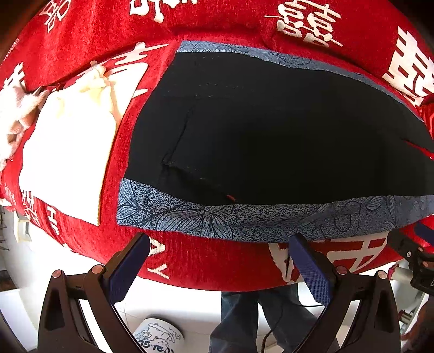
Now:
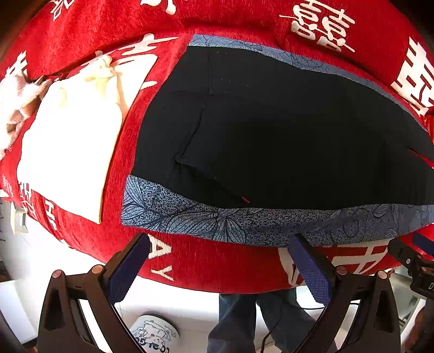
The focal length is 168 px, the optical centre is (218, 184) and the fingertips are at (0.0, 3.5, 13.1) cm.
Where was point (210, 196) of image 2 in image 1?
[200, 196]
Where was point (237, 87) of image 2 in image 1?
[223, 89]
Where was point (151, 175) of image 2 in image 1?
[142, 178]
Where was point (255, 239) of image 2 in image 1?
[242, 234]
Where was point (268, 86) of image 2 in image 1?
[253, 87]
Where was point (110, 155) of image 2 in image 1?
[106, 161]
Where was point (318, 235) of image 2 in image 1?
[307, 230]
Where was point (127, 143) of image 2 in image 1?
[121, 149]
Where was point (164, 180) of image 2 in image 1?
[154, 182]
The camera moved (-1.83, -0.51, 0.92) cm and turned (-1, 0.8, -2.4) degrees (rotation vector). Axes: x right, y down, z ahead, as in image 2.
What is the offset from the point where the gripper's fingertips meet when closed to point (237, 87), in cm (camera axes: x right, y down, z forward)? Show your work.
In image 1: (223, 89)
Lens distortion: too large to triangulate
Depth ≈ 21.4 cm
Right of the camera ≈ 2.8 cm
Down from the camera ≈ -14.2 cm
Offset = (right, down, depth) − fingertips = (2.8, -14.2, 21.4) − (0.0, 3.5, 13.1) = (2.8, -17.7, 8.3) cm
Would the fingertips close on that exact spot? no
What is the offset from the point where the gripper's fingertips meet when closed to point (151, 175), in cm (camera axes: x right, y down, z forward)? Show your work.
In image 1: (142, 178)
Lens distortion: too large to triangulate
Depth ≈ 17.1 cm
Right of the camera ≈ -7.3 cm
Down from the camera ≈ -1.0 cm
Offset = (right, down, depth) − fingertips = (-7.3, -1.0, 17.1) − (0.0, 3.5, 13.1) = (-7.3, -4.5, 4.0) cm
Would the fingertips close on that exact spot? no
